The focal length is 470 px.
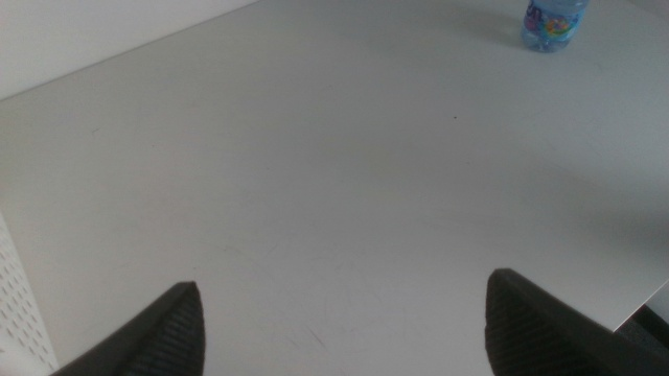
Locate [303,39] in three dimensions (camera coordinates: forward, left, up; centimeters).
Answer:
(64.5, 4.2, 20.3)

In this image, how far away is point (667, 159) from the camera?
1.592 feet

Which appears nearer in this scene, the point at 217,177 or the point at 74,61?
the point at 217,177

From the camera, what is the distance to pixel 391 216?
0.450m

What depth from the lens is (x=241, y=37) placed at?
2.141 feet

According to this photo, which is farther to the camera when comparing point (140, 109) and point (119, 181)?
point (140, 109)

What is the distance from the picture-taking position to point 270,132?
53.4 centimetres

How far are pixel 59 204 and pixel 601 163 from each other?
549 mm

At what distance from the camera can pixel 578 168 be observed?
1.582 feet

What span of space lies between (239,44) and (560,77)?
1.343 ft

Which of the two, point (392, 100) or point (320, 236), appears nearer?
point (320, 236)

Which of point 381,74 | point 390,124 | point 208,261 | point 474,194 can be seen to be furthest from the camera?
point 381,74

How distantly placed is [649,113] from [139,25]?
62.3cm

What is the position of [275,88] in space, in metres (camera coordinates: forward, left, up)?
(0.582, 0.073, 0.123)

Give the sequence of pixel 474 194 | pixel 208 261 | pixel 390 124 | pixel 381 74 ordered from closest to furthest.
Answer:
1. pixel 208 261
2. pixel 474 194
3. pixel 390 124
4. pixel 381 74

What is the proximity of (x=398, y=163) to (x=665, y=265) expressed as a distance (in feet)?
0.828

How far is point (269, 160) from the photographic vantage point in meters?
0.504

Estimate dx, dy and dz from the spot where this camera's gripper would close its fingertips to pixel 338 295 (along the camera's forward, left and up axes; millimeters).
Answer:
(278, 1, -59)

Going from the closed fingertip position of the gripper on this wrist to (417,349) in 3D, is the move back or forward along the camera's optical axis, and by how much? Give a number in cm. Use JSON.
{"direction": "forward", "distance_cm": 24.7}

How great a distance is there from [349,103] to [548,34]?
26.1 cm

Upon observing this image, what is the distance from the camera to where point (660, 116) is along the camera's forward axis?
0.521m

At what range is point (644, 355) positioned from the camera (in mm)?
76

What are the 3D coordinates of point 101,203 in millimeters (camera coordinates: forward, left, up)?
(474, 232, -15)

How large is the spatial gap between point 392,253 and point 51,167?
37.5 centimetres

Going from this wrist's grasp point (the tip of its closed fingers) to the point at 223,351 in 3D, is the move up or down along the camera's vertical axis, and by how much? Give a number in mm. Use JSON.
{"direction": "down", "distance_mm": 96}

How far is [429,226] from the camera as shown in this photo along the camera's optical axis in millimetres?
442

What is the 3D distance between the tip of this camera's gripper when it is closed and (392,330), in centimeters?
27.3
